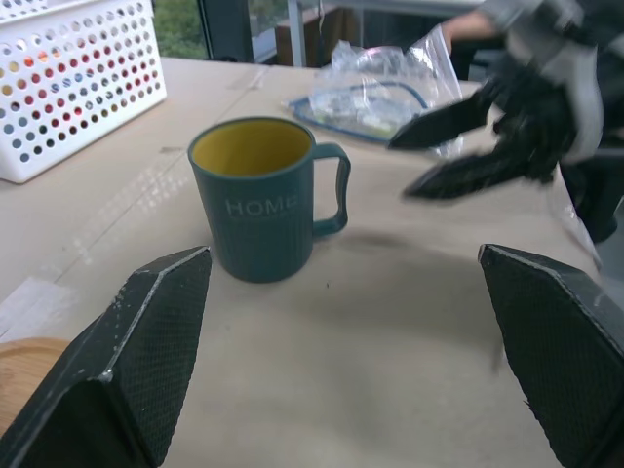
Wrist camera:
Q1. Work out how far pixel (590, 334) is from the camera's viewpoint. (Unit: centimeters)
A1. It's 6.2 cm away.

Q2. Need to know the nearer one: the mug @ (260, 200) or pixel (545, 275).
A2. That would be pixel (545, 275).

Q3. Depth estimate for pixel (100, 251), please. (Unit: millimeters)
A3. The camera is 302 mm from pixel (100, 251).

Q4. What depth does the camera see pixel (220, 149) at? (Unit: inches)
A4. That's 10.3 in.

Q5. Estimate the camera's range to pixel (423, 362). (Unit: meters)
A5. About 0.214 m from the camera.

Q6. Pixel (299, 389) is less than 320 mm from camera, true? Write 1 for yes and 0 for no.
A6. 1

